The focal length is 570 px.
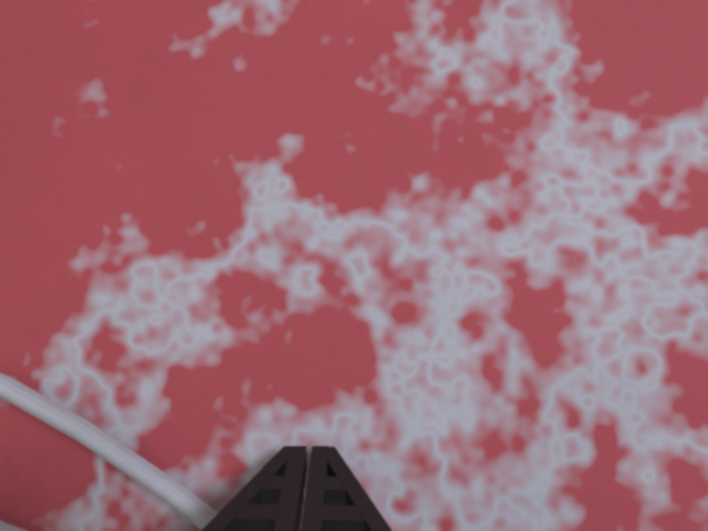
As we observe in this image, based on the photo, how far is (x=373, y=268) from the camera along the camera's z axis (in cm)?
11.5

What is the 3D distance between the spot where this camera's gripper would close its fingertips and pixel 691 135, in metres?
0.101

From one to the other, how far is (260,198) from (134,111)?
0.109ft

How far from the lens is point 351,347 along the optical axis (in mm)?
114

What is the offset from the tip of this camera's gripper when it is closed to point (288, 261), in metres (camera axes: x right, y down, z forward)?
(-0.005, -0.038, 0.007)

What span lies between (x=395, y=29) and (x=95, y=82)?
2.55 inches

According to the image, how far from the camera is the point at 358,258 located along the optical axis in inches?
4.55

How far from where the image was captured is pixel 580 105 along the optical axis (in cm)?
11.8

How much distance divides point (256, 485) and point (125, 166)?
0.070 meters

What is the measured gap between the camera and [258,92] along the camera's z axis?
12.0 cm

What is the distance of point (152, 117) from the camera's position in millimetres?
120

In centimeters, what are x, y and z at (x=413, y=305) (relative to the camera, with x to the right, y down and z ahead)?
(1.2, 0.8, 11.4)

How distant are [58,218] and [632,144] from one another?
0.120 metres

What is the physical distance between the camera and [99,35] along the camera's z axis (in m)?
0.122

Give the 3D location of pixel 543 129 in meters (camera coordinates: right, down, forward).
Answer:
(0.039, -0.028, 0.117)

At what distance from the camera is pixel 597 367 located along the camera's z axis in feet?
0.367

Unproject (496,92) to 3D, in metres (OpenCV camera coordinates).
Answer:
(0.030, -0.036, 0.118)

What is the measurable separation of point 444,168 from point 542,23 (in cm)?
3.8

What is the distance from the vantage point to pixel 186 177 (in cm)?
11.8

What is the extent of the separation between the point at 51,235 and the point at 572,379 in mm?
110

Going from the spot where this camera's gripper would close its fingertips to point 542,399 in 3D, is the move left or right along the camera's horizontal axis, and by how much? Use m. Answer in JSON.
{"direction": "right", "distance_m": 0.046}
